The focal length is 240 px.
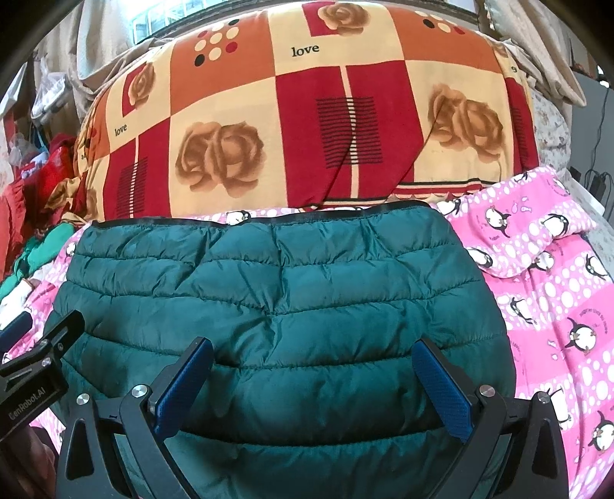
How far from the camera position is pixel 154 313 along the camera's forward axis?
13.5 cm

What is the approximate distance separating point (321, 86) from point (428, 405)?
0.486 m

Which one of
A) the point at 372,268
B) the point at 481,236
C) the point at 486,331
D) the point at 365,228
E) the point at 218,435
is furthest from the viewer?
the point at 481,236

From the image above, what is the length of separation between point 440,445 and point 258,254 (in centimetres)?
17.9

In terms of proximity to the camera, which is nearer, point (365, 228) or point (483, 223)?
point (365, 228)

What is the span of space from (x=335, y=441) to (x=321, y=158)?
0.407m

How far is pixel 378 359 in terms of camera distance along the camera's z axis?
119 mm

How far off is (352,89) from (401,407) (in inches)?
18.81

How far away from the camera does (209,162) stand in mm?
407

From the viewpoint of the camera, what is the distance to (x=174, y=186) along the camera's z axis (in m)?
0.427

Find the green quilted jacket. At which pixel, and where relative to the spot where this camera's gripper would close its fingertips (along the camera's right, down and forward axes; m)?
(276, 307), offset (-0.023, -0.013, 0.030)

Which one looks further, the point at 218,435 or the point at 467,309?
the point at 467,309

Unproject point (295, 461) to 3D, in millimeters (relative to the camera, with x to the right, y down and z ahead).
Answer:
(-6, 89, 85)

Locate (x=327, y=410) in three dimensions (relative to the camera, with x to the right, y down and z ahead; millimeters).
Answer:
(9, 66, 100)

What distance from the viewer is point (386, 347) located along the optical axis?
12.3cm

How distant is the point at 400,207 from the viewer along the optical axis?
20.5cm

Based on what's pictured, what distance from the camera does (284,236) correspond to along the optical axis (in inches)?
7.85

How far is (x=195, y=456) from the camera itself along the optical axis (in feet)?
0.269

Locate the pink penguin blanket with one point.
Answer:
[556, 307]
